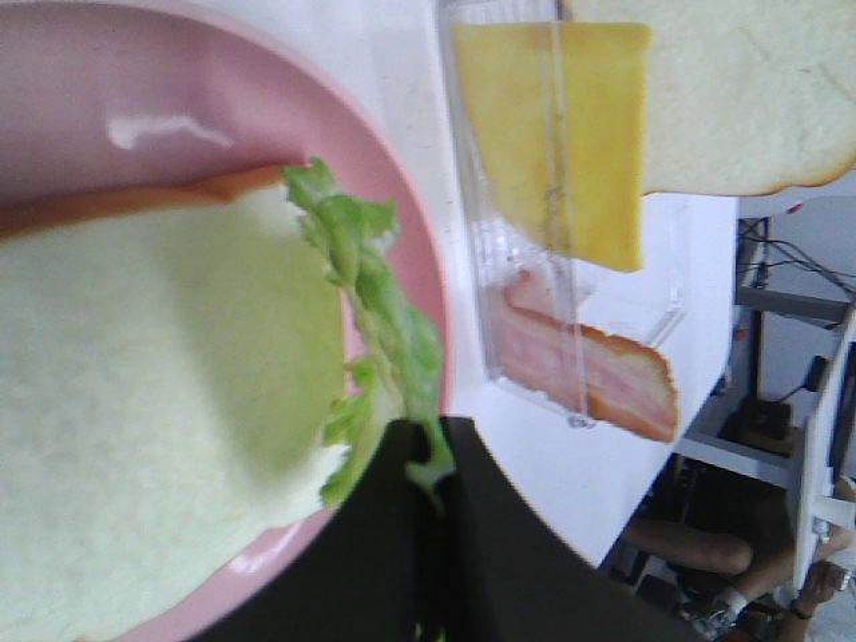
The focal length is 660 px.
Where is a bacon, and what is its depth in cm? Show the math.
Pixel: (629, 391)
Endpoints: (492, 306), (676, 425)
Span in the image = sqrt((676 - 492)^2 + (425 - 306)^2) = 219 px
Real span ≈ 9.2 cm
Distance from the camera = focal length * real span / span in the image = 660 * 9.2 / 219 = 27.7 cm
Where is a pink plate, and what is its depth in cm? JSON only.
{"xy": [147, 92], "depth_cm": 15.5}
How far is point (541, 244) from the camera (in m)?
0.264
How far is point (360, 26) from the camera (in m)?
0.223
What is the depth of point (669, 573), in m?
2.718
